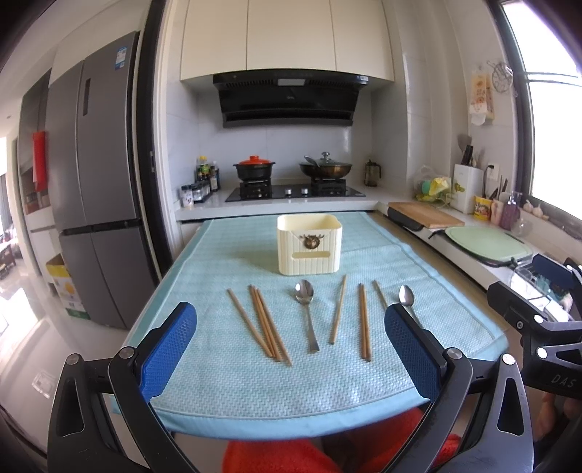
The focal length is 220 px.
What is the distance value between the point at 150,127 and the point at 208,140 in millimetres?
671

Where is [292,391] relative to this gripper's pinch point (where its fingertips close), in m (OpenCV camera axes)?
(0.005, 0.192, 0.153)

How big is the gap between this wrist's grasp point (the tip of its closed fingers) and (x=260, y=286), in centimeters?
43.8

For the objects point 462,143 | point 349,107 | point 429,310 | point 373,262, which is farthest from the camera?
point 349,107

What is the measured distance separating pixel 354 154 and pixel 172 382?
178.2 centimetres

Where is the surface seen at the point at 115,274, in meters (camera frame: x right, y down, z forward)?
(-1.209, 0.237, 1.209)

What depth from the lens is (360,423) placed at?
225mm

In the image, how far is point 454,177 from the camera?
958 mm

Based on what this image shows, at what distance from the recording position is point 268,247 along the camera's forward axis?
2.517ft

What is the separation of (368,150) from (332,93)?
56.0 cm

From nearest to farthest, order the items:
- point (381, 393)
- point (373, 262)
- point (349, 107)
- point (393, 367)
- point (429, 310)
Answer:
point (381, 393)
point (393, 367)
point (429, 310)
point (373, 262)
point (349, 107)

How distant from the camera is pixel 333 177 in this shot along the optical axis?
1.341m

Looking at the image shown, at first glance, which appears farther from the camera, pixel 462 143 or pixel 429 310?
pixel 462 143

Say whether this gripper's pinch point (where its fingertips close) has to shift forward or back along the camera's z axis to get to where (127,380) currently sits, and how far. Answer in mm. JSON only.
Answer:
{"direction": "back", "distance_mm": 79}

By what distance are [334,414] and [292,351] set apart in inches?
5.57

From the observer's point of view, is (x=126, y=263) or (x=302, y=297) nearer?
(x=302, y=297)

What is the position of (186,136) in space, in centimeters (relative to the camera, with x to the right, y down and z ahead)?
(-66.2, -67.2, 123.6)

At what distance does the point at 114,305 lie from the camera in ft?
4.313

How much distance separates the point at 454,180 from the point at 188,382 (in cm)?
139.1

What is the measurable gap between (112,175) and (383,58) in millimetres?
1831

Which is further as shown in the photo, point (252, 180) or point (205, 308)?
point (252, 180)

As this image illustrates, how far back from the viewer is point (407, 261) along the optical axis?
63.2 cm

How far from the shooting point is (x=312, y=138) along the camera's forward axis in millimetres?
1578

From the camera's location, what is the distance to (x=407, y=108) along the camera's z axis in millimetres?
1040

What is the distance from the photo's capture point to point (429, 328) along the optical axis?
0.370m

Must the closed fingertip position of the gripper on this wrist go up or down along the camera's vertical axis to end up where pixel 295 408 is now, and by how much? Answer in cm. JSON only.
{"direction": "down", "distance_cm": 20.5}

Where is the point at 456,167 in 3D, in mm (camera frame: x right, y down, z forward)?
(917, -400, 934)
